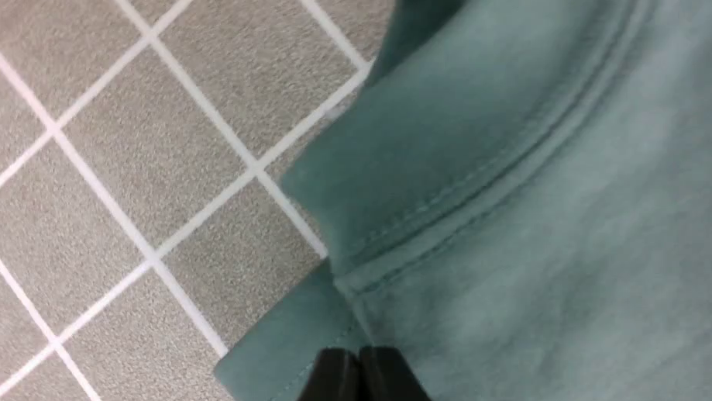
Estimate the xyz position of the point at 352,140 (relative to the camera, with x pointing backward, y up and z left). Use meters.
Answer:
(-0.136, 0.012, 0.001)

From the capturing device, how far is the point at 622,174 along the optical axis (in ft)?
0.471

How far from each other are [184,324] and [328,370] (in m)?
0.091

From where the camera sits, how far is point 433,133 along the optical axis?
0.436 ft

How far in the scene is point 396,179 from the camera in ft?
0.439

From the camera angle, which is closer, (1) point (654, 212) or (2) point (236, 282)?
(1) point (654, 212)

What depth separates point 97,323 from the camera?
190 millimetres

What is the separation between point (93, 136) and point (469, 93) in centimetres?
10.7

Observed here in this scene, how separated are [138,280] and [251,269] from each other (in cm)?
3.2

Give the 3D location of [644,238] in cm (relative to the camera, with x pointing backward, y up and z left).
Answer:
(-14.8, -0.8, -6.0)

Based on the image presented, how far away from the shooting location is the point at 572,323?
0.149 meters

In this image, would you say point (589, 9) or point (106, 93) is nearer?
point (589, 9)

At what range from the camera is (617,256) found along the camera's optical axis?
148 mm

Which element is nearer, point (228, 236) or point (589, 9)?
point (589, 9)

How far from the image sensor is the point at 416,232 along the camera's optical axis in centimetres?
13.2

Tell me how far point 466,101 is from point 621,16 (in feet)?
0.109

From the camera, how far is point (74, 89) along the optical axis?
7.41 inches

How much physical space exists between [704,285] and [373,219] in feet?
0.246

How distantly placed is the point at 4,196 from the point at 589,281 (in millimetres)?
155

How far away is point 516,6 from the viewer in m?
0.132

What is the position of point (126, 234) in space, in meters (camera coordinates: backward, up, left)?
(-0.187, -0.009, 0.061)
